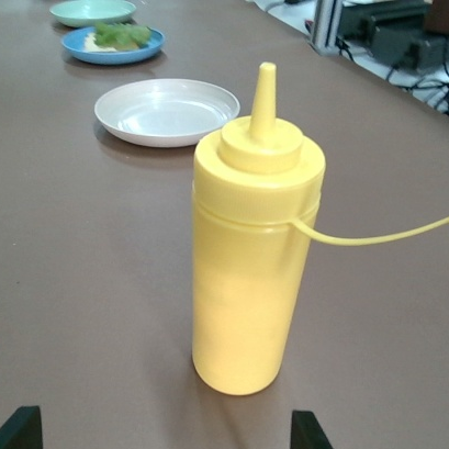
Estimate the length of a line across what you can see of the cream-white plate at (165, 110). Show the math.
True size ~ 19.7 cm
Opposite edges: (94, 113), (238, 113)
Apparent size = 238 - 94 = 144 px
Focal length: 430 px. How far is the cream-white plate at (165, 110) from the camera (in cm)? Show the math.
Distance = focal length * true size / apparent size = 430 * 19.7 / 144 = 58.8 cm
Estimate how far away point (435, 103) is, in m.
0.672
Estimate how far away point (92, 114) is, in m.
0.621
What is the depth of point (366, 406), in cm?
28.3
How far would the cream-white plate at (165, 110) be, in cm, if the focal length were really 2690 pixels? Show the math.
Distance = focal length * true size / apparent size = 2690 * 19.7 / 144 = 368.0 cm
